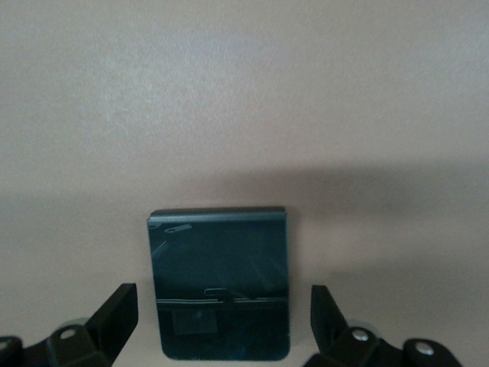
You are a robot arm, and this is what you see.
How far does the black phone located at (220, 284) sit to either side of the jaws? In centimetres, please.
Answer:
0.3 left
How far away from the viewer does the black phone located at (220, 284) sit? In centimetres, please. Number only.
Answer:
15.8
